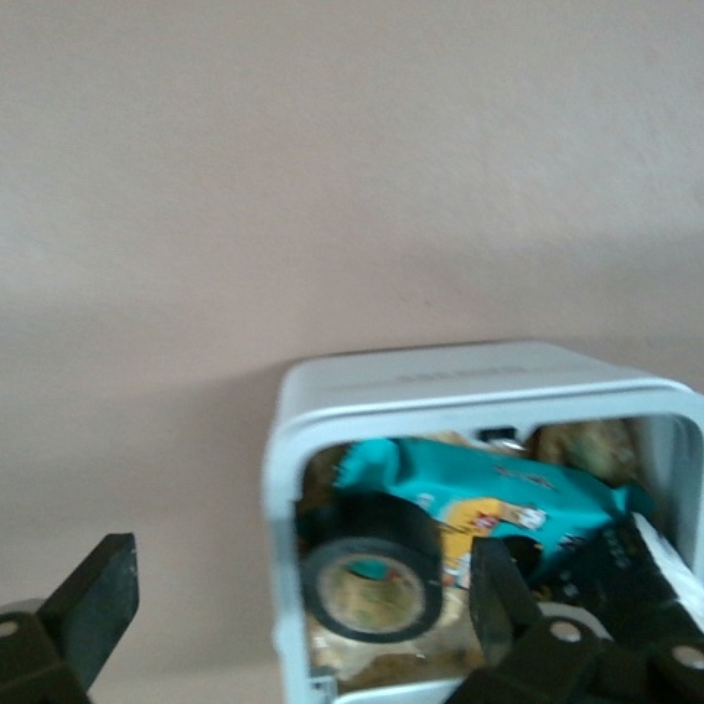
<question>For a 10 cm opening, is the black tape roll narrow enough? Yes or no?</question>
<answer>yes</answer>
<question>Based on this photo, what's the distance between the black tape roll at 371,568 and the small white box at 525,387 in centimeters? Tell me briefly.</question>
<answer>Estimated: 7.5 cm.</answer>
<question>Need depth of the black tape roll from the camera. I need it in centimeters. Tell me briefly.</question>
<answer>Roughly 18.0 cm.</answer>
